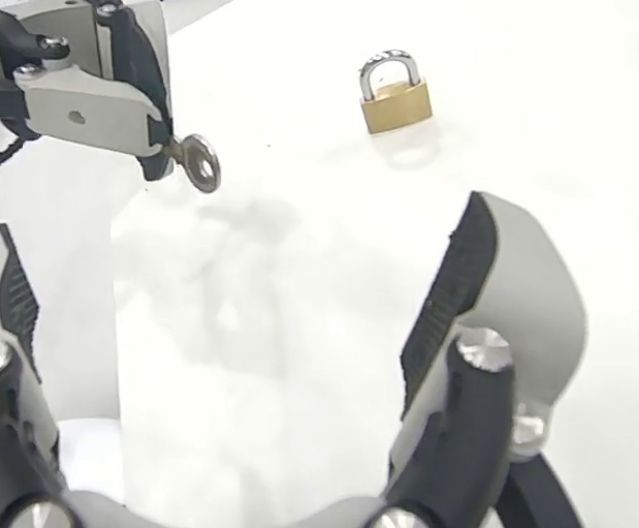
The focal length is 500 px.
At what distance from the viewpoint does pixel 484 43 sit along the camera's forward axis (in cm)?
37.9

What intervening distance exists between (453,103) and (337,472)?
0.250 metres

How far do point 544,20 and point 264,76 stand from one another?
215 mm

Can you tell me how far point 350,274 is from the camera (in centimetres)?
31.9

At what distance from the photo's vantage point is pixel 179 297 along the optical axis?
0.346 metres

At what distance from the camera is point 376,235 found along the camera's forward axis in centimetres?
32.7

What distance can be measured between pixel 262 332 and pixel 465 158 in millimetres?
169

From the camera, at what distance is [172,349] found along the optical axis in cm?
32.7

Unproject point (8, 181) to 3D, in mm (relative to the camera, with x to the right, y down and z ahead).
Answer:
(-1052, -280, 1520)

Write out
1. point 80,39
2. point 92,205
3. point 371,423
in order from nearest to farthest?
point 80,39, point 371,423, point 92,205

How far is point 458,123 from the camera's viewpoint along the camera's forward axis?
1.152 ft

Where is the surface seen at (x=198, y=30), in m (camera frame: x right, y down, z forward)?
(-0.124, -0.259, 0.510)

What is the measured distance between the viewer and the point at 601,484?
9.44 inches

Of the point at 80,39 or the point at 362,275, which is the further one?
the point at 362,275

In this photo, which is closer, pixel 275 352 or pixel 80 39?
pixel 80 39

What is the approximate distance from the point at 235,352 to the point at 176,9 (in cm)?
193.4

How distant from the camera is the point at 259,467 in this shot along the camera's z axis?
0.278 metres

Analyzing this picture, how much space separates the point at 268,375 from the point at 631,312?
182 millimetres

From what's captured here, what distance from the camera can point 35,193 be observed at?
148.2 cm

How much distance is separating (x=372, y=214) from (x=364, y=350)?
0.091m

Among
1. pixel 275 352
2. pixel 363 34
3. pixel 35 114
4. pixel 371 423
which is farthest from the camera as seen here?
pixel 363 34

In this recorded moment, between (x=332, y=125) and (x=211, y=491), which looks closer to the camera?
(x=211, y=491)

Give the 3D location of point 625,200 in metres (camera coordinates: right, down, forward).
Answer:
(0.162, -0.035, 0.296)
